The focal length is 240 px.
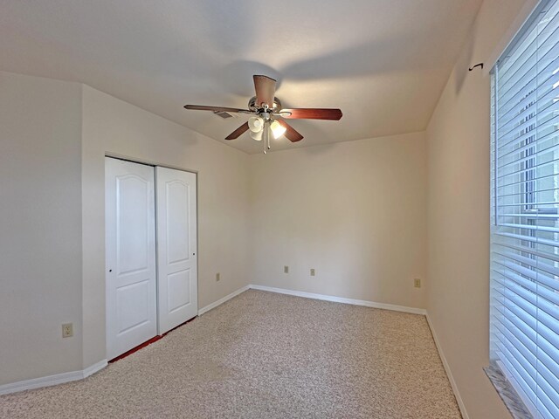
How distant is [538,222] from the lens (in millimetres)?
910

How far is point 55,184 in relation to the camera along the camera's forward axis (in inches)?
77.2

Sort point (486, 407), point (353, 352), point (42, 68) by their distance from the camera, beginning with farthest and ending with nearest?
1. point (353, 352)
2. point (42, 68)
3. point (486, 407)

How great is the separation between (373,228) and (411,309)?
120cm

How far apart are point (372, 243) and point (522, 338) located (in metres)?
2.56

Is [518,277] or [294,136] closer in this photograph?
[518,277]

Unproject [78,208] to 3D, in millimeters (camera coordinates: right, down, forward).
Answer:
(-1704, -11, 2012)

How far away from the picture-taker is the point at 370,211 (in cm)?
348

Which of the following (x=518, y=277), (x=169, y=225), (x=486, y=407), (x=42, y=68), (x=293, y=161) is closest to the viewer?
(x=518, y=277)

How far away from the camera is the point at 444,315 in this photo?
213 centimetres

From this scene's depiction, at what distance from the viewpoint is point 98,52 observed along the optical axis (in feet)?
5.31

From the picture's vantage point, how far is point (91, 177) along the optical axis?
2084mm

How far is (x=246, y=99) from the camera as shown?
7.40ft

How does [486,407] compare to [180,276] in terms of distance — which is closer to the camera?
[486,407]

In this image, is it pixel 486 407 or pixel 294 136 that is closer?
pixel 486 407

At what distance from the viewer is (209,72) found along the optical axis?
1825 millimetres

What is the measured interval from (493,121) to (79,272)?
3.01 m

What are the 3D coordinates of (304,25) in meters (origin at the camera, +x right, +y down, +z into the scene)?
(0.14, -1.07, 1.38)

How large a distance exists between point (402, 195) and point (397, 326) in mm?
1686

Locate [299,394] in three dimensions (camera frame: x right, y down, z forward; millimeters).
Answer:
(150, 1409, 1813)

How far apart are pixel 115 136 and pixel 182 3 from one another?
4.98 feet

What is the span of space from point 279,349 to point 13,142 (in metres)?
2.89

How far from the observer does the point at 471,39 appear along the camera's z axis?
4.61ft
